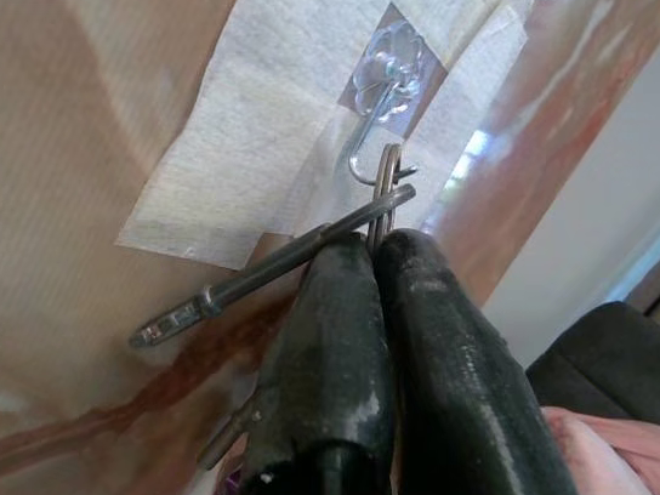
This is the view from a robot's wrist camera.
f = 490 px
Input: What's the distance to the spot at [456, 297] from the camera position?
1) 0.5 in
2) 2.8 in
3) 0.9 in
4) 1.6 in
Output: 2
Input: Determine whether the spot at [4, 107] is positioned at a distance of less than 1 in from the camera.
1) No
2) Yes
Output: 1
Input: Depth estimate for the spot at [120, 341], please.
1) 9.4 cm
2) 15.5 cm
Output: 1
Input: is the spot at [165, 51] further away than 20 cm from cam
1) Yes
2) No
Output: 2
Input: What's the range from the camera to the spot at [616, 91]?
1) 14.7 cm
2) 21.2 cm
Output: 2
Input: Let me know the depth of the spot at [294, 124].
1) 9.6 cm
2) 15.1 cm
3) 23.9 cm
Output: 1
